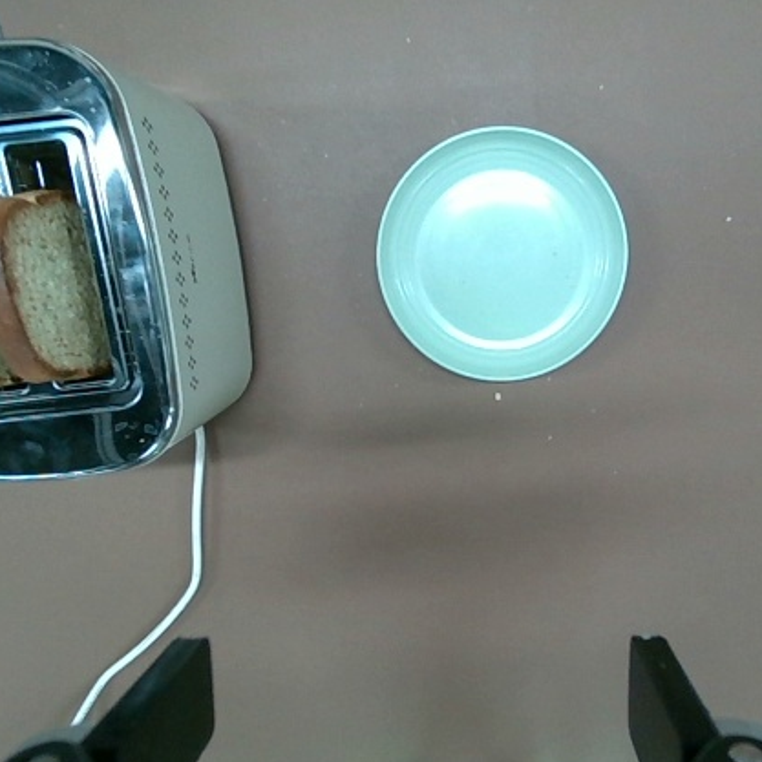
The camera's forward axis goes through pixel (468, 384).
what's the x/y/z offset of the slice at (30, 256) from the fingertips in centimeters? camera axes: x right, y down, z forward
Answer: (-22.4, -13.0, 21.1)
